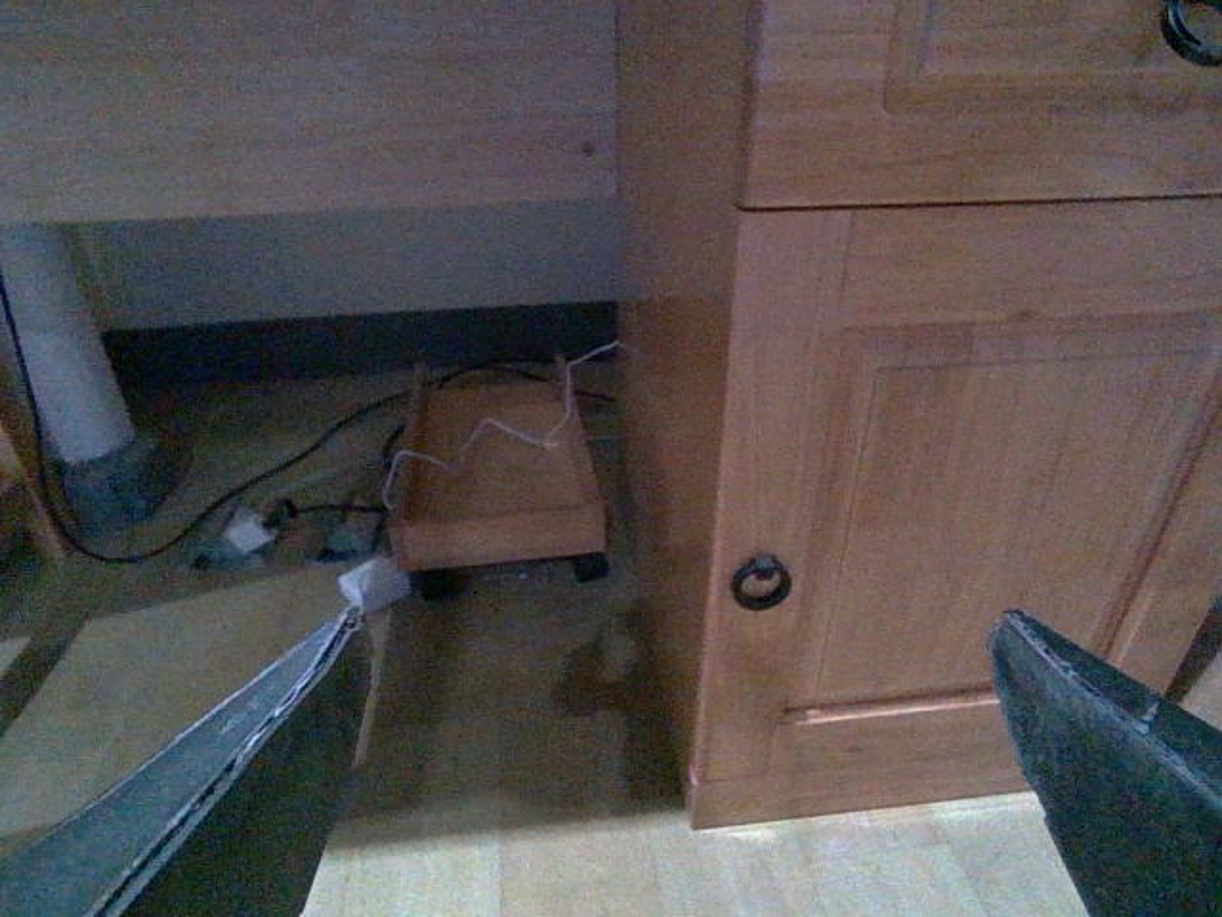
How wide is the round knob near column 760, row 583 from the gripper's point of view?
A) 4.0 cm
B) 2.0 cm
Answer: A
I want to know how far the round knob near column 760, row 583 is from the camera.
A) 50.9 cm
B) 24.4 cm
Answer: A
